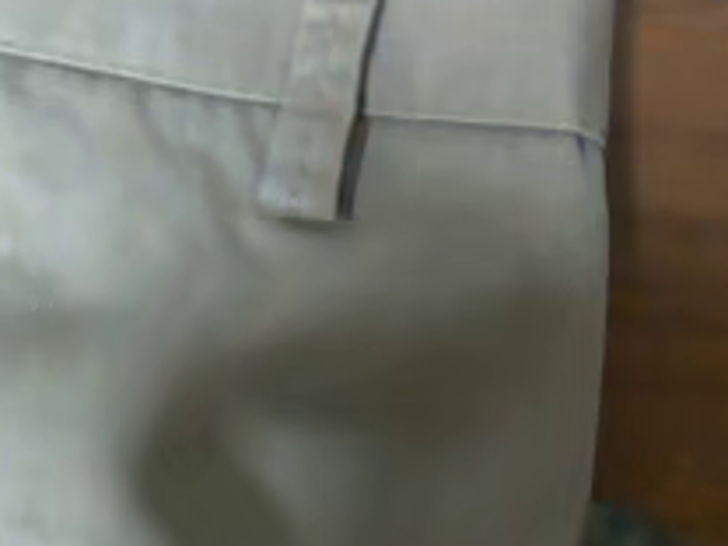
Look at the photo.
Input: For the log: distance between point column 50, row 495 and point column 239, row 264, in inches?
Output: It's about 1.5 inches.
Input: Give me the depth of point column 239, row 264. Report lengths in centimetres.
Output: Approximately 14.5 centimetres.
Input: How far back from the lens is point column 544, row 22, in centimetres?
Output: It's 14.8 centimetres away.
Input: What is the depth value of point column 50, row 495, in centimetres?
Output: 14.1 centimetres from the camera.
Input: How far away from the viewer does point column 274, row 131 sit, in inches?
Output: The depth is 5.9 inches.
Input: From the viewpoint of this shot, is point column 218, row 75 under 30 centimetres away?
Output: Yes.
